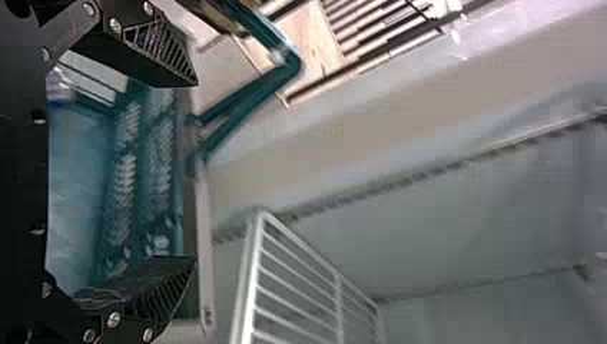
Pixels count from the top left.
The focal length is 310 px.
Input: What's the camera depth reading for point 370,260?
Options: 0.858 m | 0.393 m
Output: 0.393 m
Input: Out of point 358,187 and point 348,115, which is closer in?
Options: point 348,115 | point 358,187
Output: point 348,115
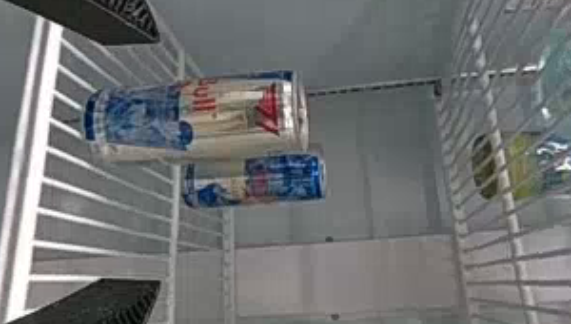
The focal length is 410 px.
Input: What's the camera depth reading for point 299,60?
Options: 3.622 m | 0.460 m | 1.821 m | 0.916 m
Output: 0.460 m
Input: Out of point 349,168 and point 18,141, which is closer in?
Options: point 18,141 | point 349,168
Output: point 18,141
